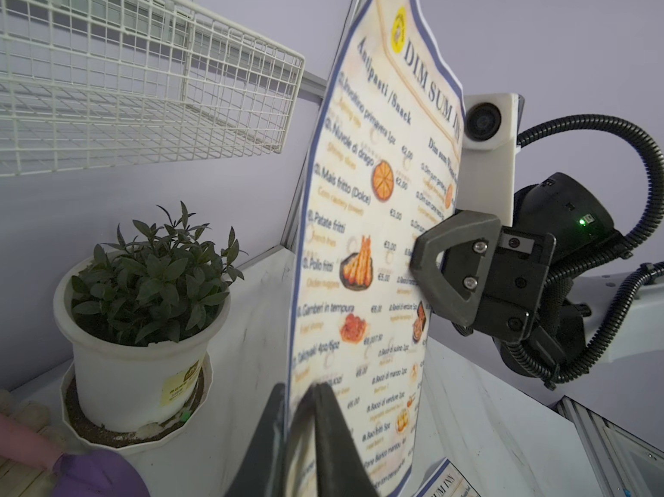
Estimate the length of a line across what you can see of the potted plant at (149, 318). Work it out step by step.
Actual size ≈ 15.5 cm
Endpoints: (63, 278), (206, 345)
Size in pixels = √((206 − 63)² + (345 − 278)²) = 158 px
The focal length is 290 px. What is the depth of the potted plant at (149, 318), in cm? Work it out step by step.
Distance from the camera = focal length × actual size / size in pixels = 290 × 15.5 / 158 = 28.4 cm
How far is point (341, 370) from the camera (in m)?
0.106
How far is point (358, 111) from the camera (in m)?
0.093
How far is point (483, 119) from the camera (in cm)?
18.3
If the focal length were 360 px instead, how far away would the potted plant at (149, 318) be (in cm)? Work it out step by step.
Distance from the camera = focal length × actual size / size in pixels = 360 × 15.5 / 158 = 35.3 cm
